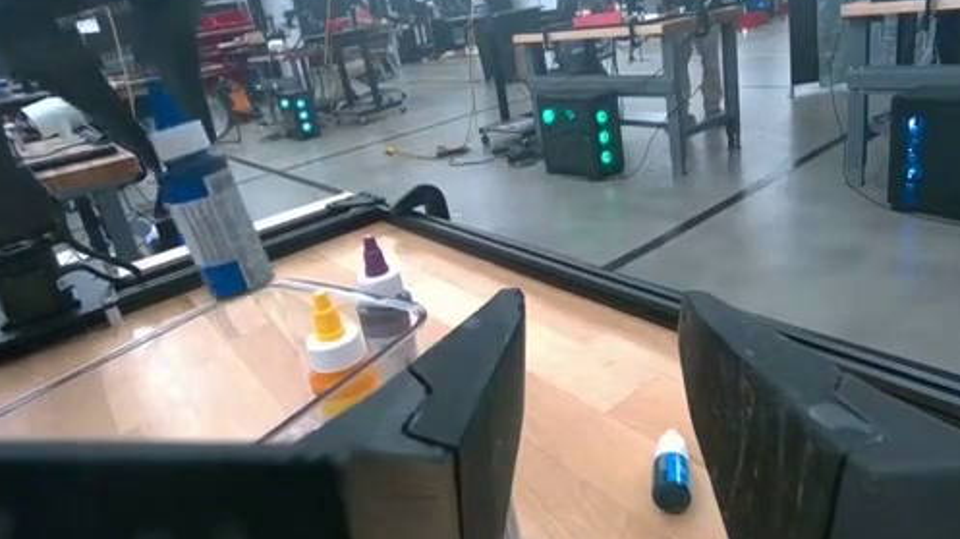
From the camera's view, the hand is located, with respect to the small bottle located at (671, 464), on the left.
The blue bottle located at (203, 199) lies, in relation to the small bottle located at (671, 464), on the left side of it in the image.
